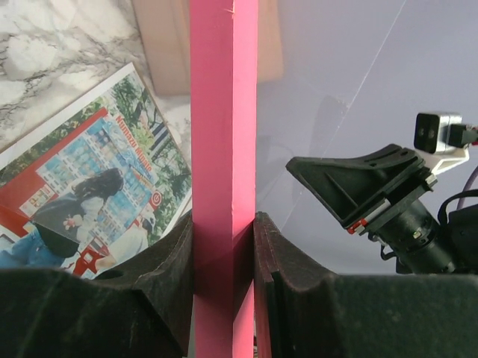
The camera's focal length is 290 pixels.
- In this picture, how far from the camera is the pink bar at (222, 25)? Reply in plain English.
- It's roughly 10.5 centimetres from the lens.
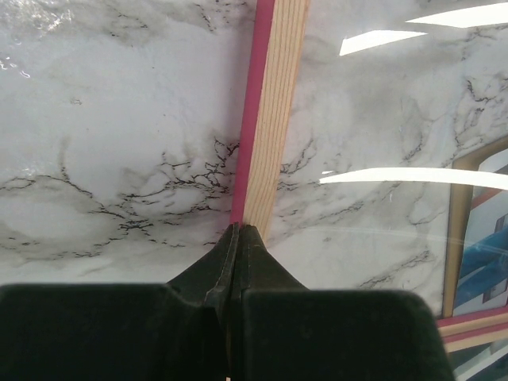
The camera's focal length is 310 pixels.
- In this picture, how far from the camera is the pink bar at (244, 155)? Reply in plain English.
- It's roughly 14.8 centimetres from the lens.
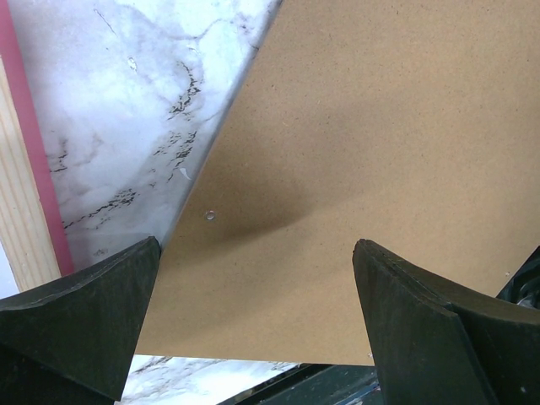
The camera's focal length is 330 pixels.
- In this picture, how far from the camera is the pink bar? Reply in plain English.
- It's roughly 11.7 centimetres from the lens.
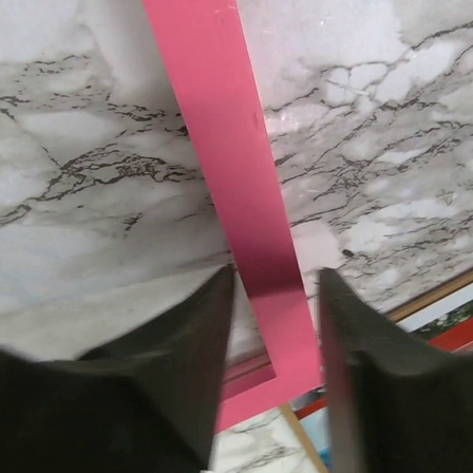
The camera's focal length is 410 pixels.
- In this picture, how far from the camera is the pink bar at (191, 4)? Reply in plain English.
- It's roughly 9.7 centimetres from the lens.
